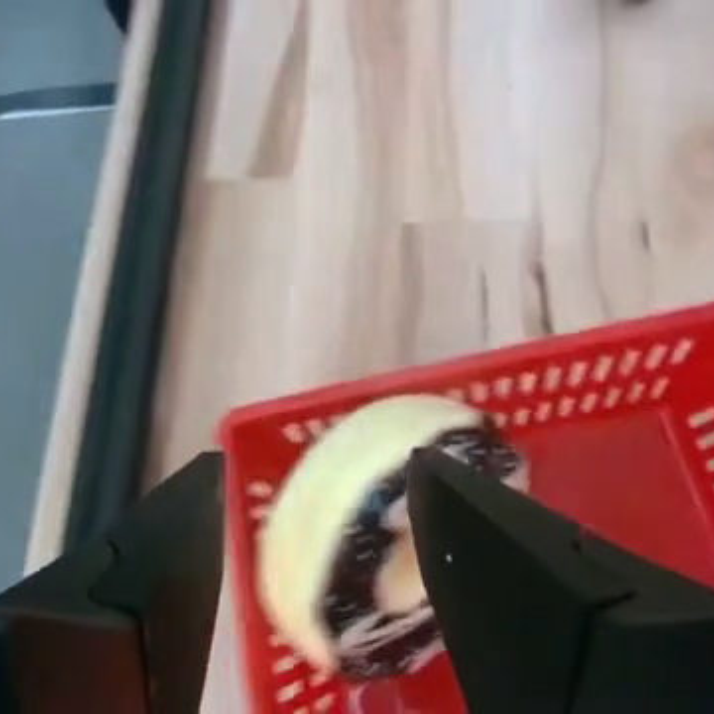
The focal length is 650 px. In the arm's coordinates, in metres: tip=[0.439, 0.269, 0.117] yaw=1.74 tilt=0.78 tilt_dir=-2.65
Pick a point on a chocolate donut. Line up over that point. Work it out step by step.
Chocolate donut: at (338, 574)
Where the gripper would land: (364, 510)
Gap right in the image ≈ -0.007 m
Gap up in the image ≈ -0.014 m
Image right, in the arm's axes = (cos(yaw), sin(yaw)) = (cos(1.74), sin(1.74)) = (-0.168, 0.986)
Image up, in the arm's axes = (-sin(yaw), cos(yaw)) = (-0.986, -0.168)
Move = gap right * image right + gap up * image up = -0.007 * (-0.168, 0.986) + (-0.014) * (-0.986, -0.168) = (0.015, -0.005) m
Goal = tip + move = (0.439, 0.269) + (0.015, -0.005) = (0.454, 0.264) m
Length of the move = sqrt(0.015^2 + (-0.005)^2) = 0.016 m
Already lined up (within 0.02 m)? 0.016 < 0.02, so yes
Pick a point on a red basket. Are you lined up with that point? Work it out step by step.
Red basket: at (669, 413)
Where the gripper would land: (364, 510)
Gap right in the image ≈ 0.087 m
Gap up in the image ≈ 0.038 m
Image right, in the arm's axes = (cos(yaw), sin(yaw)) = (cos(1.74), sin(1.74)) = (-0.168, 0.986)
Image up, in the arm's axes = (-sin(yaw), cos(yaw)) = (-0.986, -0.168)
Move = gap right * image right + gap up * image up = 0.087 * (-0.168, 0.986) + 0.038 * (-0.986, -0.168) = (-0.052, 0.079) m
Goal = tip + move = (0.439, 0.269) + (-0.052, 0.079) = (0.387, 0.348) m
Length of the move = sqrt((-0.052)^2 + 0.079^2) = 0.095 m
Lined up (within 0.02 m)? 0.095 >= 0.02, so no
